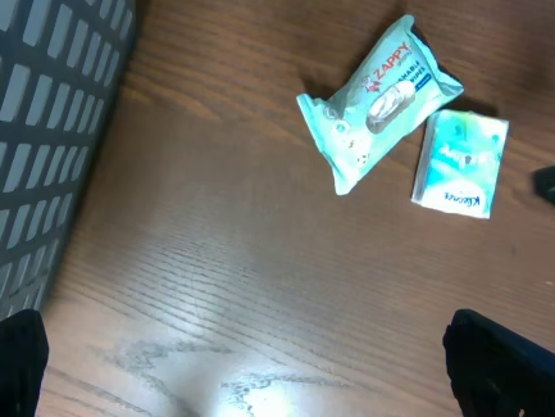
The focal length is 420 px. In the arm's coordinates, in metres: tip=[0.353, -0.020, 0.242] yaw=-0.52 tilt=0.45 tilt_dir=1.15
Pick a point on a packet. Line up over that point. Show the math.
Packet: pixel (396, 90)
Going straight down, the gripper lands at: (255, 225)
Error right in the image ≈ 0.100 m
Error up in the image ≈ 0.102 m
Image right, in the arm's axes = (cos(yaw), sin(yaw)) = (cos(-0.52), sin(-0.52)) = (0.868, -0.497)
Image up, in the arm's axes = (-sin(yaw), cos(yaw)) = (0.497, 0.868)
Move = error right × image right + error up × image up = 0.100 × (0.868, -0.497) + 0.102 × (0.497, 0.868) = (0.137, 0.039) m
Goal = tip + move = (0.353, -0.020) + (0.137, 0.039) = (0.490, 0.019) m
Length of the move = √(0.137² + 0.039²) = 0.142 m
Lined up before moving (within 0.02 m)? 0.142 ≥ 0.02, so no
